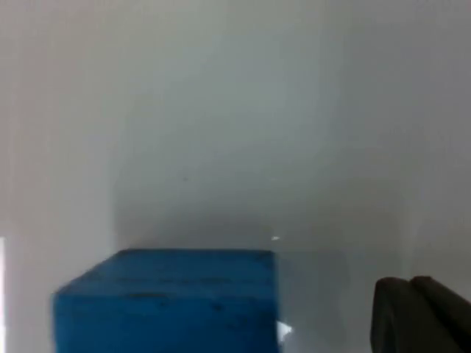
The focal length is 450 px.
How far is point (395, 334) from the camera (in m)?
0.095
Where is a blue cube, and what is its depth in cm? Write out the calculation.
Pixel: (170, 303)
Edge pixels: (53, 301), (277, 301)
Apparent span = 277 - 53 = 224 px
Real span ≈ 4.9 cm
Distance = focal length × real span / apparent span = 450 × 4.9 / 224 = 9.8 cm
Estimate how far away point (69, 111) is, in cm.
14.7
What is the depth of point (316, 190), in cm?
14.1
